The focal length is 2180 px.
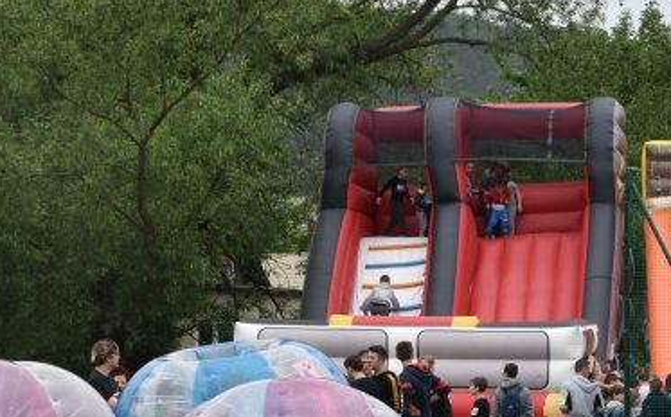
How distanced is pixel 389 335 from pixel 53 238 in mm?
6994

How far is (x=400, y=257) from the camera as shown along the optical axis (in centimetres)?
3460

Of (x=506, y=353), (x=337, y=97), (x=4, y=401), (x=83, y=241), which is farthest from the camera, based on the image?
(x=337, y=97)

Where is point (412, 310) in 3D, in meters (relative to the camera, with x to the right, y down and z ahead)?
(1.19, 1.57, 33.79)

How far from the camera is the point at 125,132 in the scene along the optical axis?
3481cm

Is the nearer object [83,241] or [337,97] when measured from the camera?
[83,241]

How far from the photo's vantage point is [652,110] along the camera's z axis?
49.1 metres

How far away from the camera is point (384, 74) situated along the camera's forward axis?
49026mm

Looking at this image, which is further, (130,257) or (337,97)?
(337,97)

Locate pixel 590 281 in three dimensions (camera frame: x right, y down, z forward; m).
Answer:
(3.81, 1.08, 32.41)

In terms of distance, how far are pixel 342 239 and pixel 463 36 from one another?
16.4m

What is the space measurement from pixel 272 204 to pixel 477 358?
966 centimetres

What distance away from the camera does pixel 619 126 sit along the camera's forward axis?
112ft

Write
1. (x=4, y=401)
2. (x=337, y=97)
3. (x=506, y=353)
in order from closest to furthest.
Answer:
1. (x=4, y=401)
2. (x=506, y=353)
3. (x=337, y=97)

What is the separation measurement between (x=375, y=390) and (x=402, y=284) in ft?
40.8

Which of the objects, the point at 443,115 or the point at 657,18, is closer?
the point at 443,115

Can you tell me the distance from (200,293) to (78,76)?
4010 millimetres

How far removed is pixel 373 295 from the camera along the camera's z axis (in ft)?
109

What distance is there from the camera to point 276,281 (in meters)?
45.9

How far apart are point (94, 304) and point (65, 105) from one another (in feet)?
10.4

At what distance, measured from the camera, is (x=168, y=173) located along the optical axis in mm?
35450

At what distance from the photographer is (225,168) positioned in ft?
120

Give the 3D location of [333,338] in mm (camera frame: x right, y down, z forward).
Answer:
(-27, 1772, 29706)
